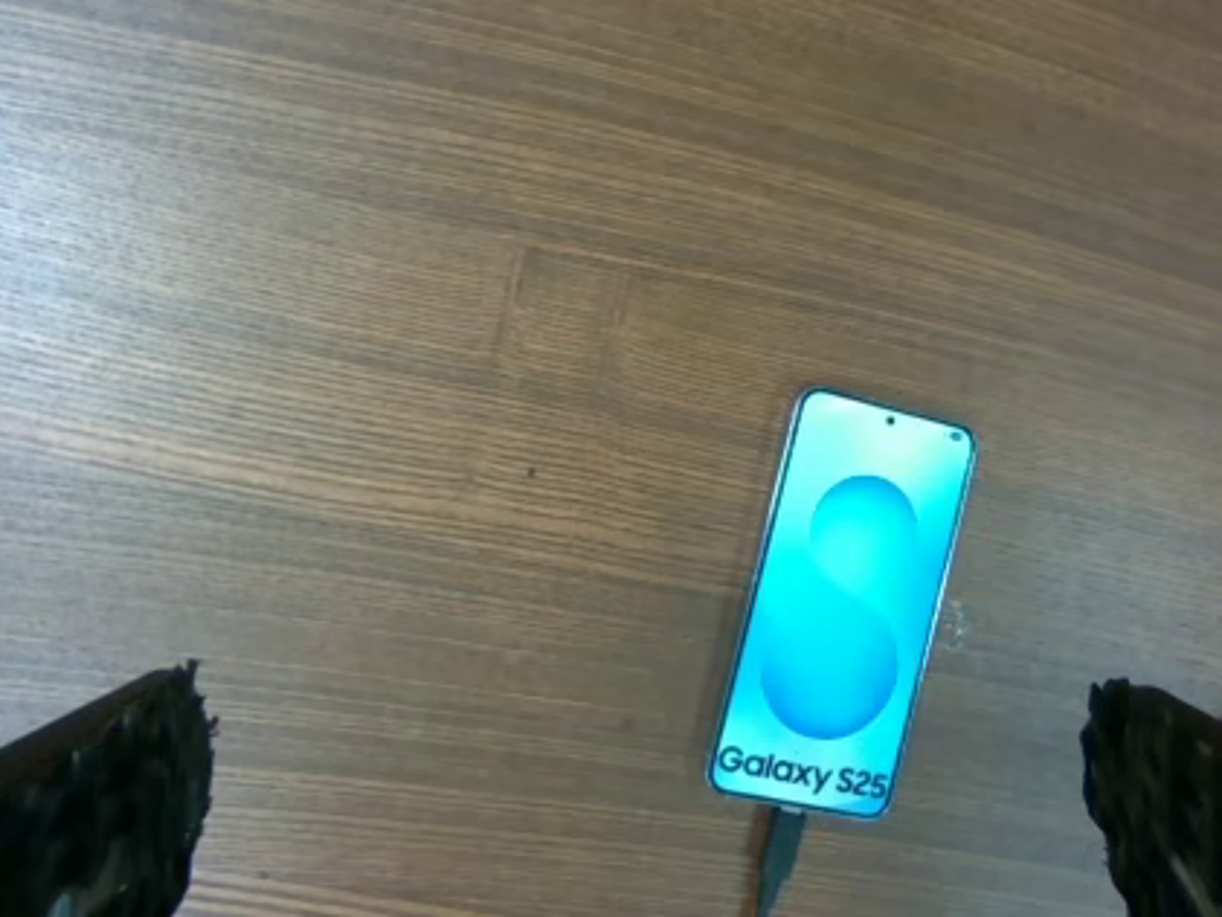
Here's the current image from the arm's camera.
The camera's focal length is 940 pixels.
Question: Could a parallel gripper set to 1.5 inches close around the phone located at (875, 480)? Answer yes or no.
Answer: no

